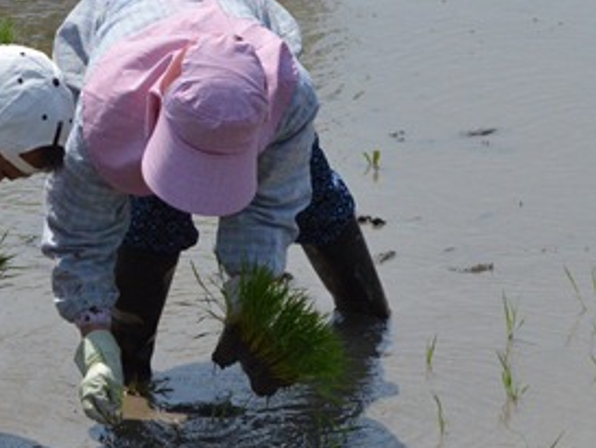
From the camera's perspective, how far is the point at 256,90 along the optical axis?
7795mm

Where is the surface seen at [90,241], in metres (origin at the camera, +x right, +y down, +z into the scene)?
(-0.44, 0.04, 8.71)

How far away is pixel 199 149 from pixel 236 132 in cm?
11

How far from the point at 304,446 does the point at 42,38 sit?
5766 millimetres

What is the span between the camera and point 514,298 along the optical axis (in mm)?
10860

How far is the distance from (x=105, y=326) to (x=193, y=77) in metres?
1.20

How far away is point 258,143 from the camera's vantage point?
8.17 m

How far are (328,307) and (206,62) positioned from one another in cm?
316

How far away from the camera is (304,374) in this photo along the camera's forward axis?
904cm

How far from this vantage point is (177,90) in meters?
7.71

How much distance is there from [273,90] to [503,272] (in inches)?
123

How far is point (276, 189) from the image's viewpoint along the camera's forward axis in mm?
8782

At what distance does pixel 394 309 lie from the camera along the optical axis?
425 inches

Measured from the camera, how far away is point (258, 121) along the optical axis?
7.82m

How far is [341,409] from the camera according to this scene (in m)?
9.77

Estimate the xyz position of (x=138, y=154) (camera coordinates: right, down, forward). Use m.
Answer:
(-0.32, -0.14, 8.17)

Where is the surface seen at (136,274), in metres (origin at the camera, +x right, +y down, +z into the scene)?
(-0.38, 0.12, 9.57)
